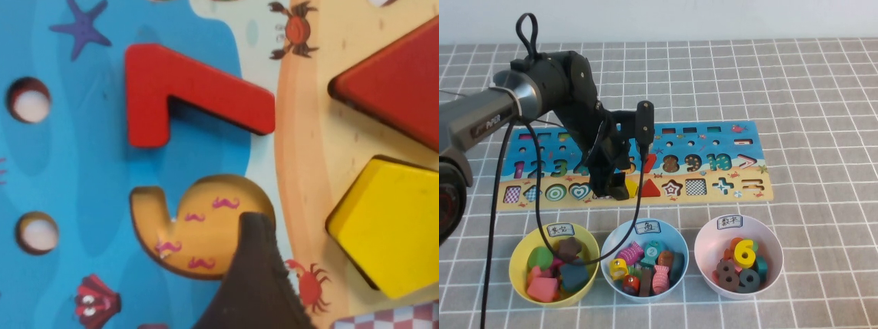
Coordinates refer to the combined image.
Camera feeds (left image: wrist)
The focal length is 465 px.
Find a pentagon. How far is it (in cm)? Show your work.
Pixel: (394, 225)
Opposite edges: (384, 157), (384, 294)
Apparent span = 294 - 157 = 137 px
Real span ≈ 3.6 cm
Distance from the camera = focal length · real span / apparent span = 465 · 3.6 / 137 = 12.2 cm
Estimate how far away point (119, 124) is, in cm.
12.9
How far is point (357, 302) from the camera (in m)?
0.132
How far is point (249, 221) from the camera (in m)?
0.109
